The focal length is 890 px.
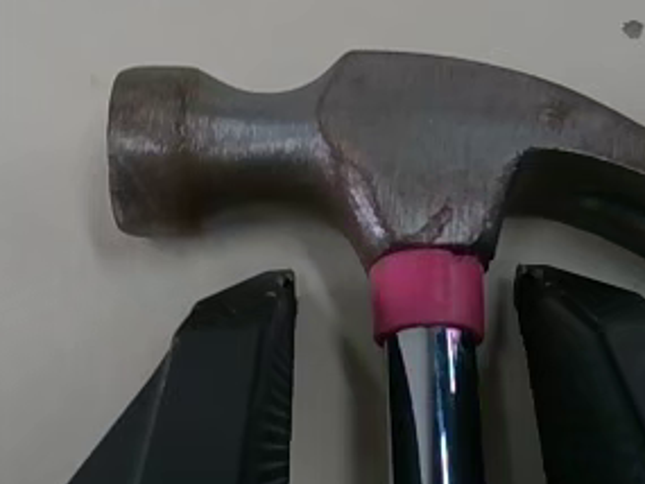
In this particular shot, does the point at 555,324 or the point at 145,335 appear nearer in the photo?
the point at 555,324

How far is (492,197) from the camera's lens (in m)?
0.093

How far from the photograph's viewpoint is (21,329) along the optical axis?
0.107m

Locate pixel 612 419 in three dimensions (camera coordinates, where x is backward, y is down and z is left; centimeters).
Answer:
(-6.8, 1.4, -2.2)

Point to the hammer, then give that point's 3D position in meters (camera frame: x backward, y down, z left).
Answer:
(435, 143), at (-0.095, -0.011, -0.012)

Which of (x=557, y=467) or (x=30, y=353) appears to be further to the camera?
(x=30, y=353)

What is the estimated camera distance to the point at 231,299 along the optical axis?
9.3 centimetres

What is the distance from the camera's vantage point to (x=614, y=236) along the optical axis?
0.357 ft

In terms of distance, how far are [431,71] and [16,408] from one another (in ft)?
0.200

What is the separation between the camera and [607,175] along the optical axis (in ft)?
0.317

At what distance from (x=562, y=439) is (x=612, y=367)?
0.047 ft

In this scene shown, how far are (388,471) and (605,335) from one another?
0.120 ft

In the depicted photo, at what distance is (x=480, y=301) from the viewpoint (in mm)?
94

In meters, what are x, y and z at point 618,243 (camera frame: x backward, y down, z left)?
(-0.110, 0.000, -0.037)

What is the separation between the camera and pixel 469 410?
8.9 cm

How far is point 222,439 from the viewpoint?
69 millimetres

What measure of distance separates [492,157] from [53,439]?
2.30 inches
